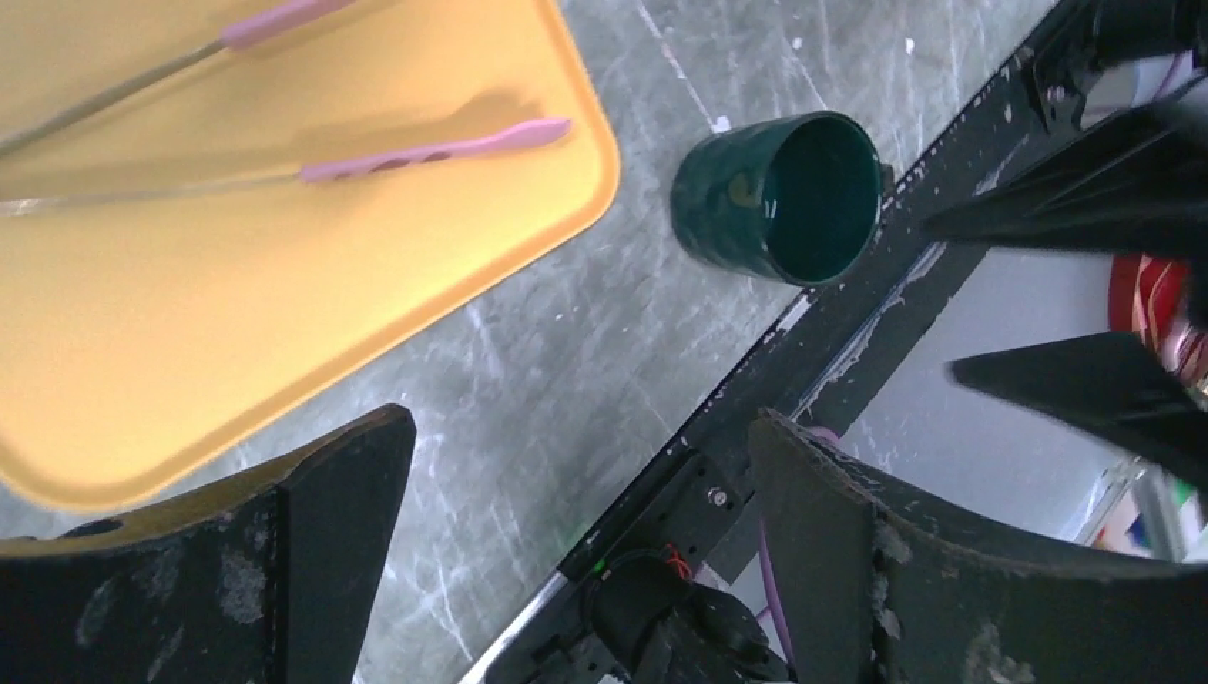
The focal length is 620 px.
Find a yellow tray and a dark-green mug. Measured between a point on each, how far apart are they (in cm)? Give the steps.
Yellow tray: pixel (194, 307), depth: about 26.8 cm
Dark-green mug: pixel (782, 184), depth: about 38.1 cm
Offset across the image: about 30.3 cm
Depth offset = 38.1 - 26.8 = 11.3 cm
Straight-line distance = sqrt(offset across the image^2 + depth offset^2) = sqrt(30.3^2 + 11.3^2) = 32.3 cm
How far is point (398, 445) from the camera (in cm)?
13.9
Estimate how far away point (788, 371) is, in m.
0.44
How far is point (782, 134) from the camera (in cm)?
30.0
